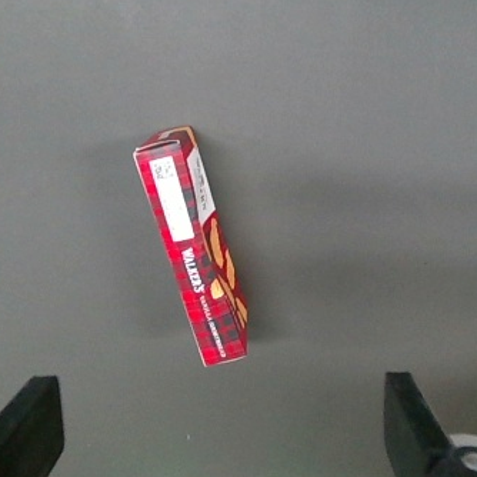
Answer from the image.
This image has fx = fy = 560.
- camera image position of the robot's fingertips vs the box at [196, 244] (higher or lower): Lower
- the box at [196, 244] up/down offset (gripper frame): Down: 4 cm
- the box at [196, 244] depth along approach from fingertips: 32 cm
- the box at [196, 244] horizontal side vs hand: Left
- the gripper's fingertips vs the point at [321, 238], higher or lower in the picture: Lower
